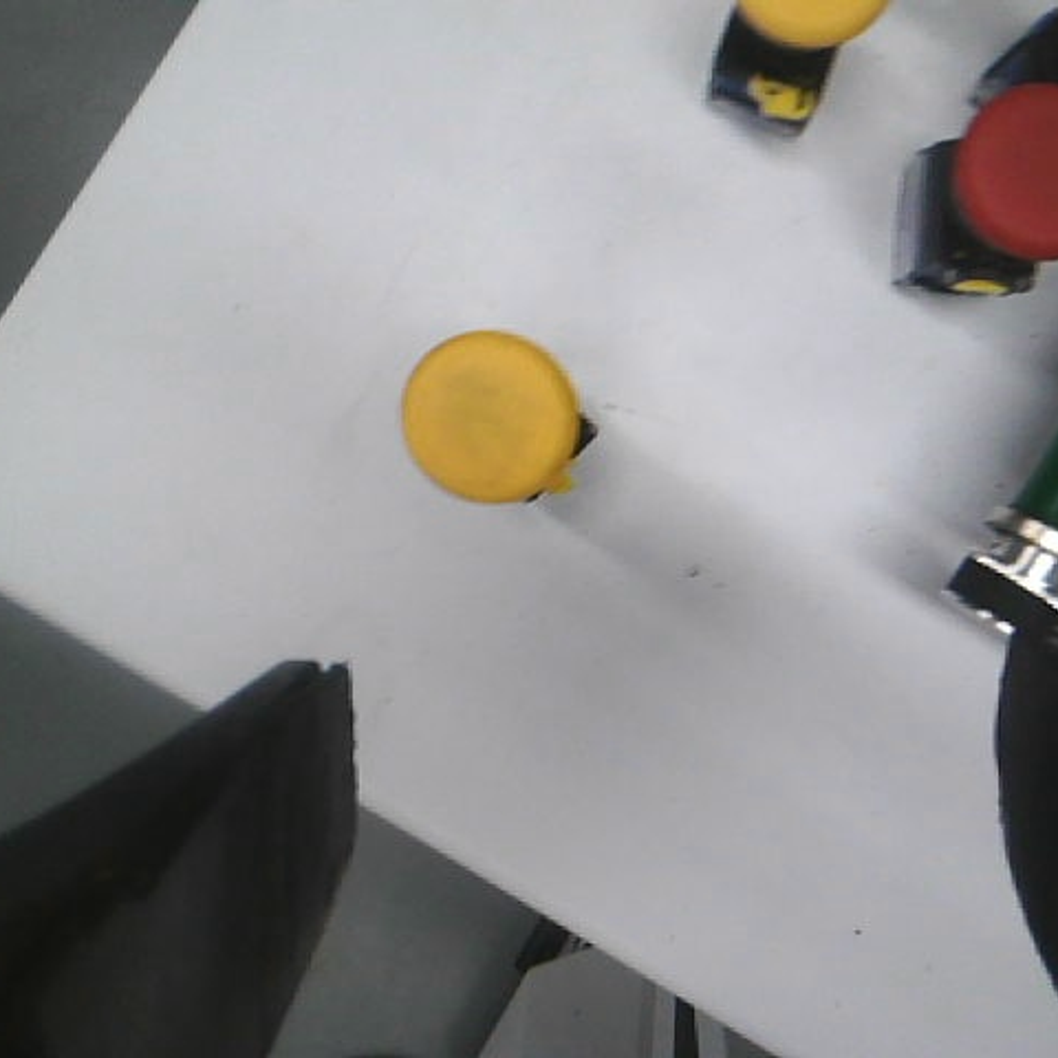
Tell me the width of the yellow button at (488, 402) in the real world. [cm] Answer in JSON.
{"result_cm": 3.7}

